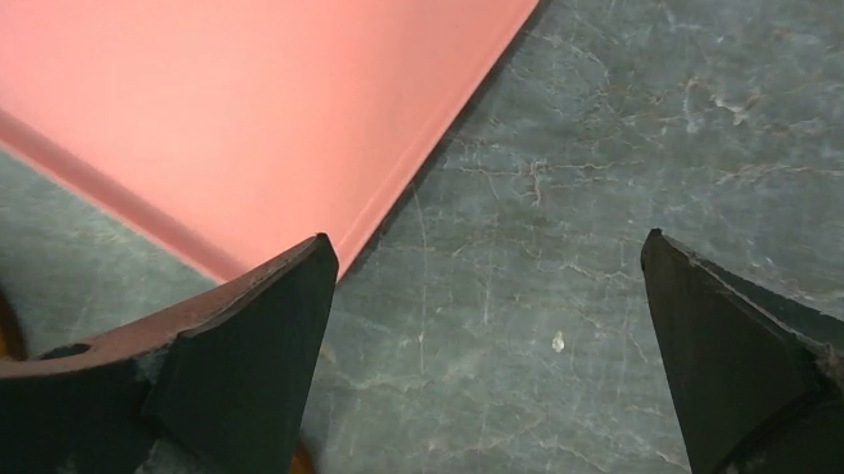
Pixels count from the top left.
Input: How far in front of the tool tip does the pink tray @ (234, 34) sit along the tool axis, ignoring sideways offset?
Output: ~5.2 inches
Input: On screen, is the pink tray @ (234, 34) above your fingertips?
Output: yes
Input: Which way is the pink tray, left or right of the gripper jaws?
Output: left
